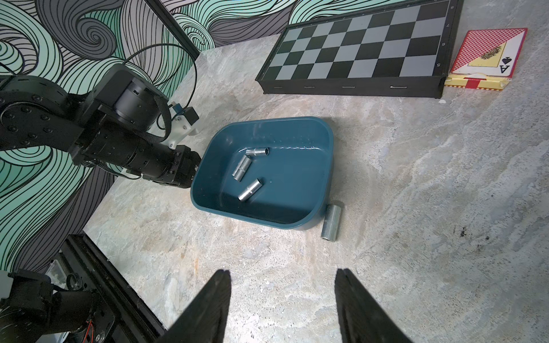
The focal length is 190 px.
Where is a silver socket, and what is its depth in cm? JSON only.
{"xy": [256, 185], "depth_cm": 34.1}
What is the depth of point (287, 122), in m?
0.314
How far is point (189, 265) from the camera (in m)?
0.351
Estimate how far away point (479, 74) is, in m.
0.259
